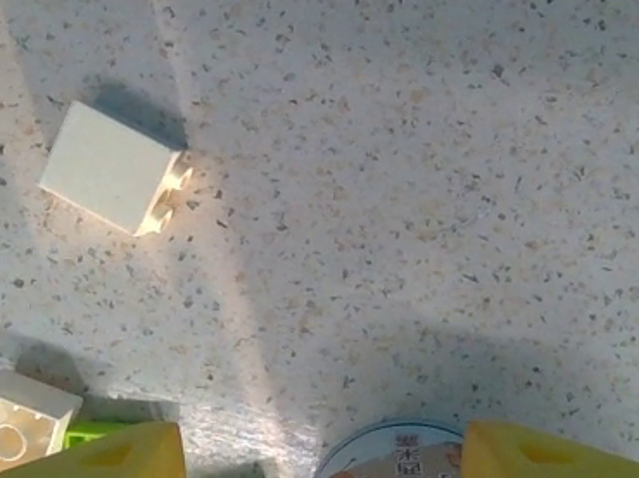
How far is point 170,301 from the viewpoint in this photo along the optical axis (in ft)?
0.779

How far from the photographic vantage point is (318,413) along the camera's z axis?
23.9cm

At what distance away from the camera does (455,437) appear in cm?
22.8

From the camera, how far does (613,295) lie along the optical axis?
8.80 inches

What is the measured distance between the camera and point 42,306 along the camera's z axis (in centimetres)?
24.2

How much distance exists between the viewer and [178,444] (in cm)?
9.2

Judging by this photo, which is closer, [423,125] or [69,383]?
[423,125]

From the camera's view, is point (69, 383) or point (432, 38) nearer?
point (432, 38)

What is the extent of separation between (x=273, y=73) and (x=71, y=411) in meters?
0.134

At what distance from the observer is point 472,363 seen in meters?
0.231

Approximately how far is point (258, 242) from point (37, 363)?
9.4 centimetres

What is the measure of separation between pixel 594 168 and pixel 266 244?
111 mm

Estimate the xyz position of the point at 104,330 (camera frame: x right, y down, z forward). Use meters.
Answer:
(-0.077, 0.032, 0.241)

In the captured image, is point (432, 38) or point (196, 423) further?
point (196, 423)

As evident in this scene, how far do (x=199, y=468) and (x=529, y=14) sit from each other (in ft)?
0.630

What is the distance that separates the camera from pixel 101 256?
0.779 ft

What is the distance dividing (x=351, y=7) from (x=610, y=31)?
0.271 feet

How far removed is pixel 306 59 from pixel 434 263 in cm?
8.0

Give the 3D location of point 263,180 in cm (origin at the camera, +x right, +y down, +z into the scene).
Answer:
(-1.9, -2.0, 22.8)

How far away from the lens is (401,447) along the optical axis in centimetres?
21.7

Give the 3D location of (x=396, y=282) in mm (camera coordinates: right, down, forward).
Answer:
(26, 14, 229)
